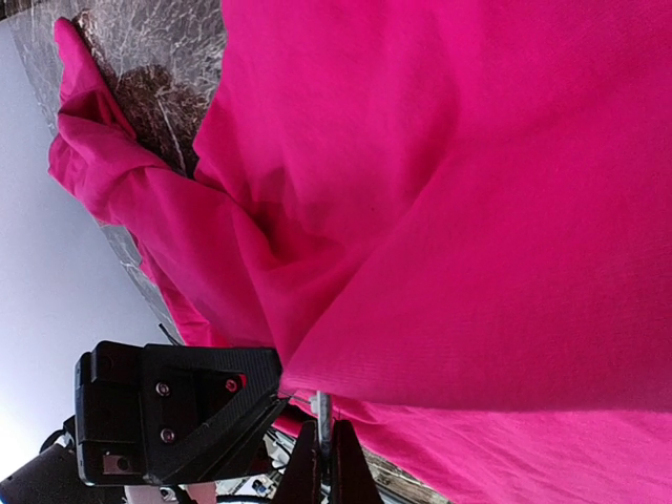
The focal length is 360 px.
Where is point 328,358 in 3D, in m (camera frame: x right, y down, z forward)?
(0.000, 0.027, 0.090)

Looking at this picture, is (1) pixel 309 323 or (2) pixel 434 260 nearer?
(2) pixel 434 260

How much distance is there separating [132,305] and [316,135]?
710mm

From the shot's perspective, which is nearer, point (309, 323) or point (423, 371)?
point (423, 371)

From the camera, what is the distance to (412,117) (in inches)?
3.16

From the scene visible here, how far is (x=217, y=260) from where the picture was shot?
0.469 ft

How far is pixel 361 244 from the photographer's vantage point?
11.5 cm

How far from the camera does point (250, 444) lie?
0.137 metres

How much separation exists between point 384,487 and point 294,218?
36.8 centimetres

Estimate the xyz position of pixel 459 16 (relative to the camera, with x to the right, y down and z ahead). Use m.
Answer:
(0.027, -0.049, 0.060)

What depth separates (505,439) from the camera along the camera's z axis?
0.467 ft

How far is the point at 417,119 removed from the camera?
3.15 inches

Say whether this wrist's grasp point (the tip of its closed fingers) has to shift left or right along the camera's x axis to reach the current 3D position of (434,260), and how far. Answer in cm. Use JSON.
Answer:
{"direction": "right", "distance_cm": 2.4}

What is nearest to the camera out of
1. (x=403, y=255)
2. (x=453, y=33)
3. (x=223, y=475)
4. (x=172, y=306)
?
(x=453, y=33)

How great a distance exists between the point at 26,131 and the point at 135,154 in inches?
20.01

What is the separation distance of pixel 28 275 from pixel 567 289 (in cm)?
73.0

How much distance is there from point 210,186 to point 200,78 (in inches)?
1.93

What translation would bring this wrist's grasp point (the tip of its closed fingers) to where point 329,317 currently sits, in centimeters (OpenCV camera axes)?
(0.0, -3.4, 0.6)

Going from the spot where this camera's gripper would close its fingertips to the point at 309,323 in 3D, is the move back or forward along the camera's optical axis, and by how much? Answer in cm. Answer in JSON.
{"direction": "forward", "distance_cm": 2.1}

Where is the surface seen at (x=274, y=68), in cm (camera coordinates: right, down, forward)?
(-1.6, -5.5, 9.8)

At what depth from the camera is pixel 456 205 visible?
0.079m

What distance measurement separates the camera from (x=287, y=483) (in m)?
0.063

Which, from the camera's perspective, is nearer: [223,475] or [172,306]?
[223,475]

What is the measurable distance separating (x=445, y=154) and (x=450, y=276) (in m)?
0.030

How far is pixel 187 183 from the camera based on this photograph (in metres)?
0.156

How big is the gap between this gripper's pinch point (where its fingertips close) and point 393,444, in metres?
0.146

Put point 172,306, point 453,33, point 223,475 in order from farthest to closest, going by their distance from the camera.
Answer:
point 172,306 → point 223,475 → point 453,33
